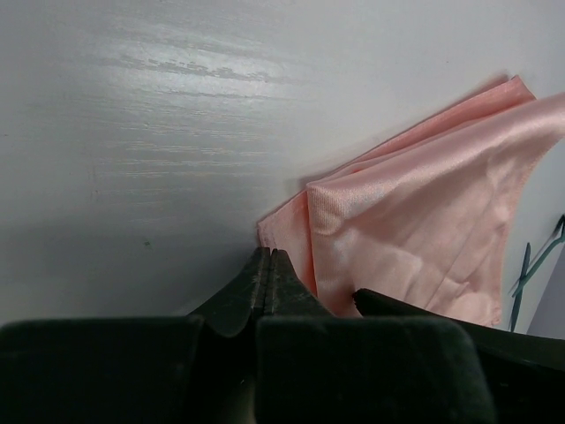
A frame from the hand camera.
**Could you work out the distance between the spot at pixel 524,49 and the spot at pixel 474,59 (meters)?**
~0.071 m

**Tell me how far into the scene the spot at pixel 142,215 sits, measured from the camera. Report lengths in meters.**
Approximately 0.113 m.

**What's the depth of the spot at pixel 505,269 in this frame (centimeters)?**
The depth is 41.1 cm.

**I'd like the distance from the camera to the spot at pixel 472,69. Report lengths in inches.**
That's 8.3 in.

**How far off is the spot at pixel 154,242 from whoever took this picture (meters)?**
The camera is 0.119 m from the spot at pixel 154,242.

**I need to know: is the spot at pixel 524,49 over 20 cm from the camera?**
yes

